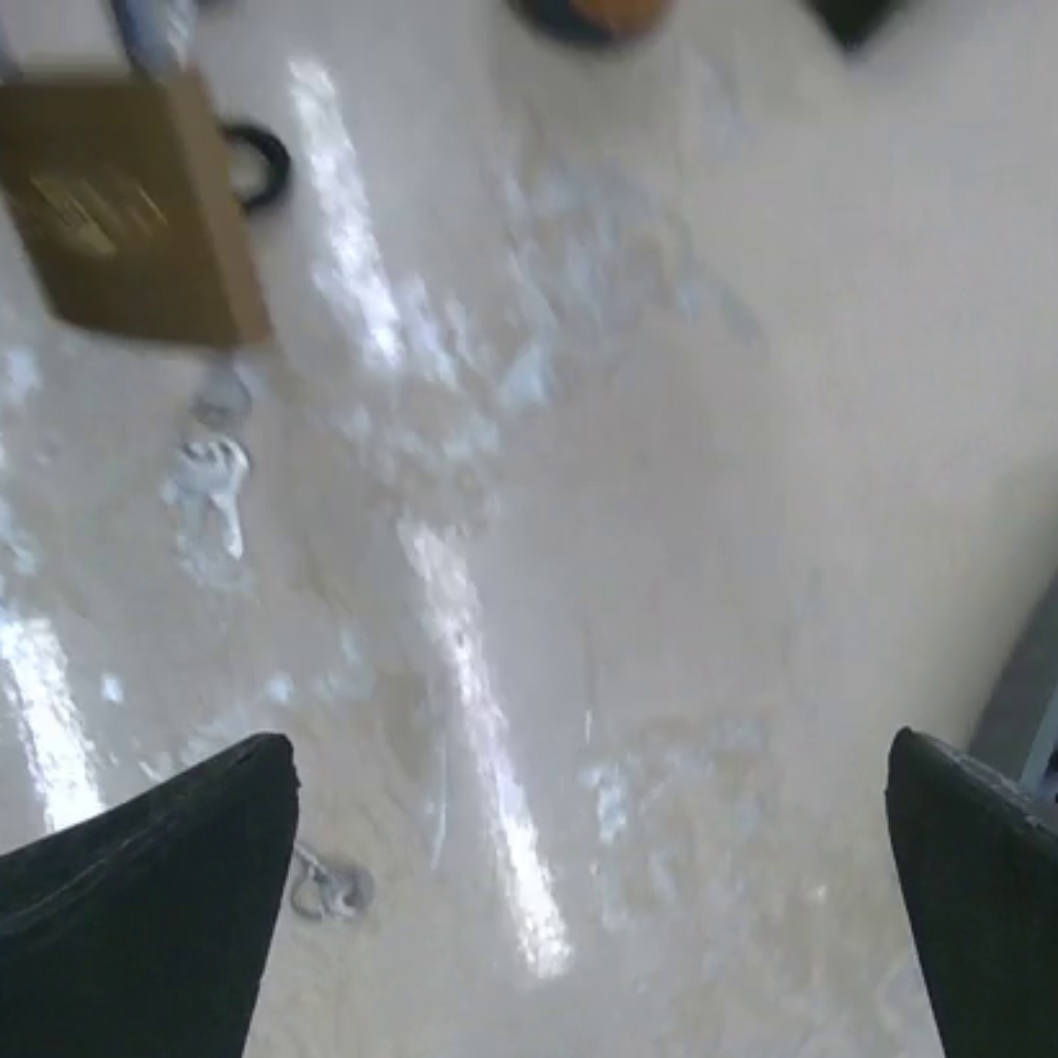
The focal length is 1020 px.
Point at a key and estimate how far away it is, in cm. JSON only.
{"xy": [328, 889], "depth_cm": 35.3}
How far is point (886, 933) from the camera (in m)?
0.414
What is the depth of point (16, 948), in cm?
7.8
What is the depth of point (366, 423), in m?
0.360
